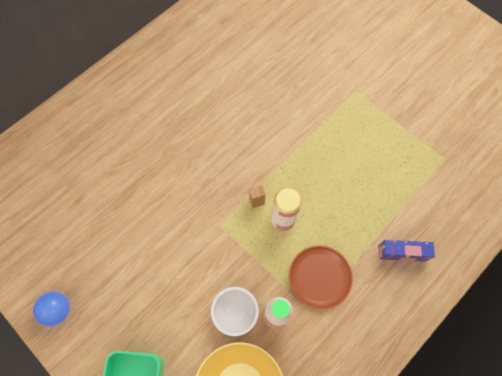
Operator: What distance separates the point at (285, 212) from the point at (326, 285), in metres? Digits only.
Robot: 0.197
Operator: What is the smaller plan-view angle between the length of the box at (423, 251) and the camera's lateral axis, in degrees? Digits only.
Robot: 3
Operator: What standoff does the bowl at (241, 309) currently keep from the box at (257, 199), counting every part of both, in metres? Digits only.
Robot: 0.178
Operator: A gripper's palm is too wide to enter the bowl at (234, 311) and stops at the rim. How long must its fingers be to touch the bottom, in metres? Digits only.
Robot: 0.043
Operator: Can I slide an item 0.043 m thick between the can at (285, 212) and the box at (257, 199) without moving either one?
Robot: no
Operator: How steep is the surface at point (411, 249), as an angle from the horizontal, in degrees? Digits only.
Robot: 0
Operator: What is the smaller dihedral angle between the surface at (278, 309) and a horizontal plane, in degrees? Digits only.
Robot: 0
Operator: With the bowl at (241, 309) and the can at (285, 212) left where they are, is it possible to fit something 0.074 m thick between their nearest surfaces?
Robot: yes
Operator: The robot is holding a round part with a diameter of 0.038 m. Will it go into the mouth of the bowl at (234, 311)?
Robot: yes
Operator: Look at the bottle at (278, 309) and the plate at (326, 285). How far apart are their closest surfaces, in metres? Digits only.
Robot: 0.030
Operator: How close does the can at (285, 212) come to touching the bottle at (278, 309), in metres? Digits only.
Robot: 0.151
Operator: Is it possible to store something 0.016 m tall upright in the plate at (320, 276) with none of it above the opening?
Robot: no
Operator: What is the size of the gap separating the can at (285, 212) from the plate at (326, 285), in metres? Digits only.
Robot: 0.053
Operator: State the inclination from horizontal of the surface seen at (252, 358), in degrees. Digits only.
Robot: 52
